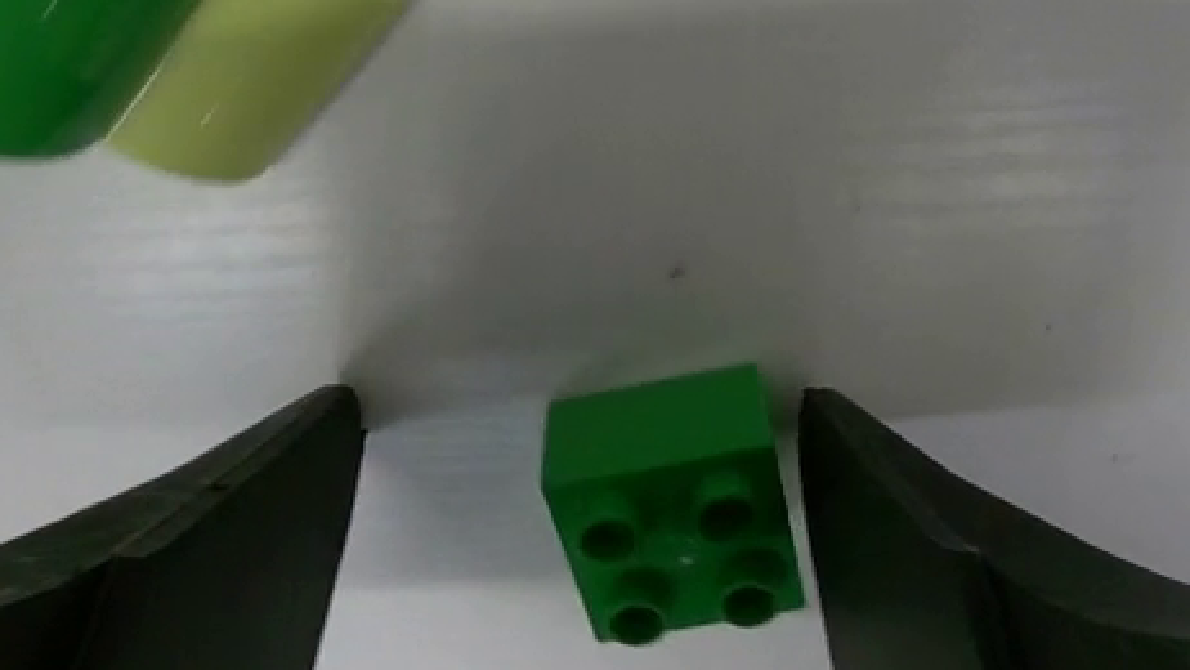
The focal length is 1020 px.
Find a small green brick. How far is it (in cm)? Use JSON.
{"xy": [658, 470], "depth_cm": 13.1}
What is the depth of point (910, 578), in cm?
9.2
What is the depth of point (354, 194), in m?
0.133
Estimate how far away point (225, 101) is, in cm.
11.2
